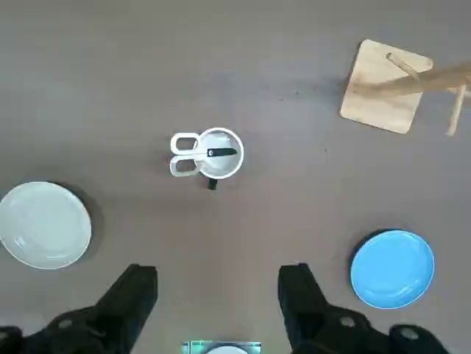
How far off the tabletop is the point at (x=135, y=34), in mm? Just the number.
0
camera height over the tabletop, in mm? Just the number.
622
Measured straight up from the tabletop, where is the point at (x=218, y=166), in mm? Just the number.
49
